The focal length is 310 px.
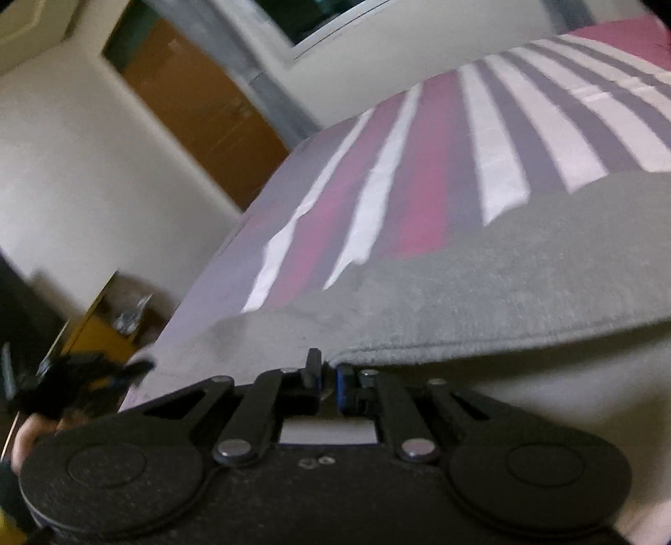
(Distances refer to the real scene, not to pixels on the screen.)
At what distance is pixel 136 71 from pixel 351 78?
5.898 ft

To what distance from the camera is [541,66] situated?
441 millimetres

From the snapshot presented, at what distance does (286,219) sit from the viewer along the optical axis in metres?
0.665

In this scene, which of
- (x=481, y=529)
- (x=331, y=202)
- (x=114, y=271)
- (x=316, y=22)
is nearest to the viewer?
(x=481, y=529)

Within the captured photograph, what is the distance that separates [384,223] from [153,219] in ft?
7.145

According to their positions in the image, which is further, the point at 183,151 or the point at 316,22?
the point at 183,151

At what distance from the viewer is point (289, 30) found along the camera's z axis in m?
1.470

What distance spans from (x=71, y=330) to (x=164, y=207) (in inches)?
45.95

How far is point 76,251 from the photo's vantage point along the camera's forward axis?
1.505 m

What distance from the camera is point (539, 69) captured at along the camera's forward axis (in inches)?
17.33

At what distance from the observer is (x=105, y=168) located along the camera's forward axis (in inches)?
67.26

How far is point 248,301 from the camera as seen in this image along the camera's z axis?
0.515 meters

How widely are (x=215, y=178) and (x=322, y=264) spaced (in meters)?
2.468

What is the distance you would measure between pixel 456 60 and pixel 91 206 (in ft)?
8.147

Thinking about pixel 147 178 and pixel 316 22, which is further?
pixel 147 178

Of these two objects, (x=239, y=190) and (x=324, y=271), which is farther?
(x=239, y=190)

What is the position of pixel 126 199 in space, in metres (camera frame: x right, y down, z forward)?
(-1.486, -0.629, 1.850)

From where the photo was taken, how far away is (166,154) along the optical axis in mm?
2172

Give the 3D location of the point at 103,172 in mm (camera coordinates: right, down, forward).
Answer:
(-1641, -821, 1695)

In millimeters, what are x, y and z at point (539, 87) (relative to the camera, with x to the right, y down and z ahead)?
(388, -369, 391)

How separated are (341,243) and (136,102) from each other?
8.812 feet

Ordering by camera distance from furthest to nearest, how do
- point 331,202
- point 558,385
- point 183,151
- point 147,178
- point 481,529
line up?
point 183,151 > point 147,178 > point 331,202 > point 558,385 > point 481,529

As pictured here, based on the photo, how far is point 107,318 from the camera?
4.562 ft
